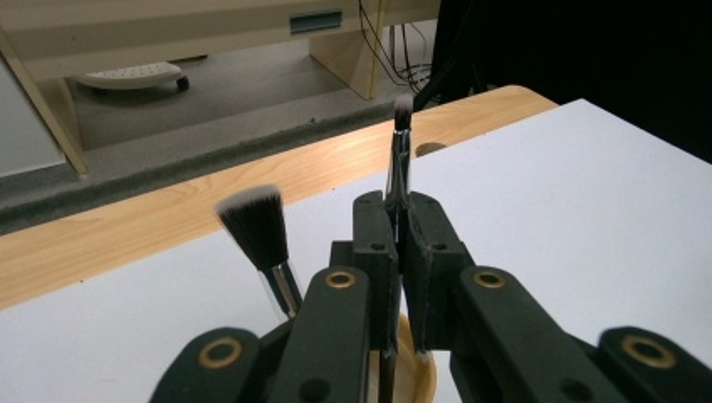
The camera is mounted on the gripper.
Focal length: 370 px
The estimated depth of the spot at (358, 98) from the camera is 5.6 ft.
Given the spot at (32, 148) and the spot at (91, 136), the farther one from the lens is the spot at (91, 136).
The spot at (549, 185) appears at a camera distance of 1.2 ft.
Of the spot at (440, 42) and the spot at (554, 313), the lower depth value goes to the spot at (554, 313).
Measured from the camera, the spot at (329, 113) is 5.3 ft away.
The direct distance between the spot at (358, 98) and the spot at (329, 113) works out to 0.6 ft.
